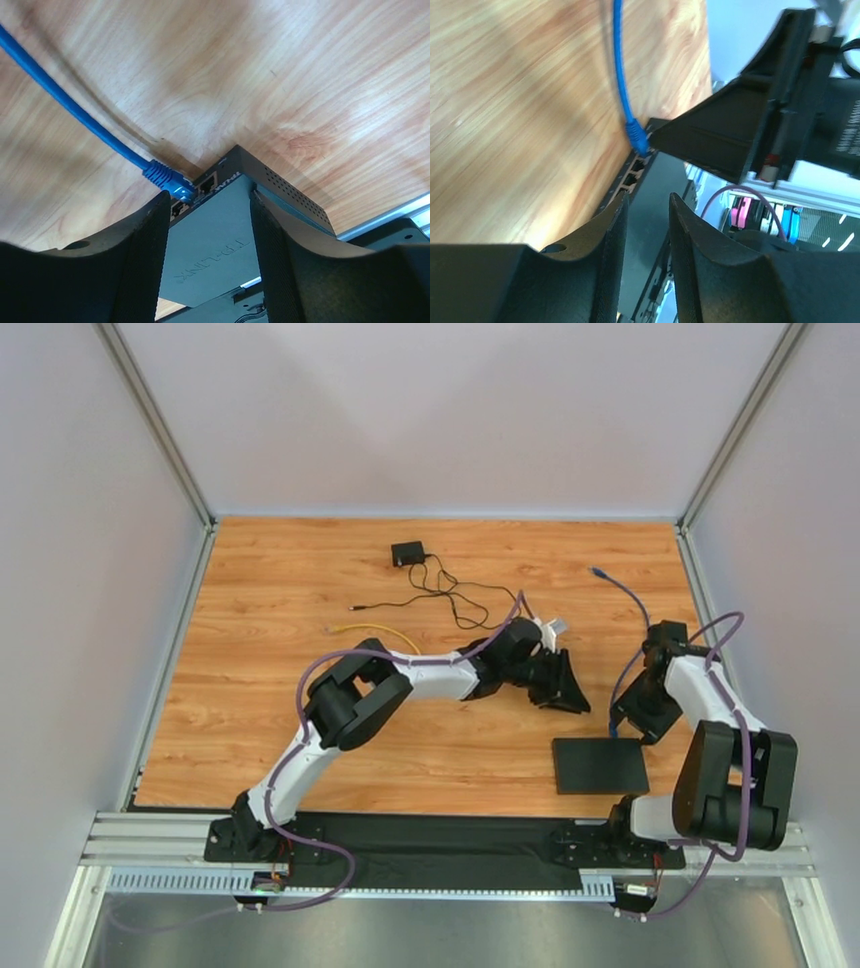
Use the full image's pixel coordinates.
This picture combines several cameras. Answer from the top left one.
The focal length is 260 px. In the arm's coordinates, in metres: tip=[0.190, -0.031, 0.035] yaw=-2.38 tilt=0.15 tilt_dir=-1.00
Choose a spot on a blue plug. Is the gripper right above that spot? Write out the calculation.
Blue plug: pixel (168, 180)
Going straight down, the gripper lands at: (210, 193)
Error right in the image ≈ -0.024 m
Error up in the image ≈ 0.005 m
Image right, in the arm's axes = (cos(yaw), sin(yaw)) = (cos(-2.38), sin(-2.38)) = (-0.724, -0.690)
Image up, in the arm's axes = (-sin(yaw), cos(yaw)) = (0.690, -0.724)
Move = error right * image right + error up * image up = -0.024 * (-0.724, -0.690) + 0.005 * (0.690, -0.724) = (0.021, 0.013) m
New position = tip + move = (0.190, -0.031) + (0.021, 0.013) = (0.211, -0.018) m
Distance to move = sqrt(0.021^2 + 0.013^2) = 0.025 m
Lined up (within 0.02 m)? 0.025 >= 0.02, so no
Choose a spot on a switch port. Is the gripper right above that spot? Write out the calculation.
Switch port: pixel (207, 180)
Going straight down, the gripper lands at: (210, 193)
Error right in the image ≈ -0.001 m
Error up in the image ≈ -0.001 m
Image right, in the arm's axes = (cos(yaw), sin(yaw)) = (cos(-2.38), sin(-2.38)) = (-0.724, -0.690)
Image up, in the arm's axes = (-sin(yaw), cos(yaw)) = (0.690, -0.724)
Move = error right * image right + error up * image up = -0.001 * (-0.724, -0.690) + (-0.001) * (0.690, -0.724) = (0.000, 0.001) m
New position = tip + move = (0.190, -0.031) + (0.000, 0.001) = (0.190, -0.030) m
Distance to move = sqrt(0.000^2 + 0.001^2) = 0.001 m
Lined up (within 0.02 m)? 0.001 < 0.02, so yes
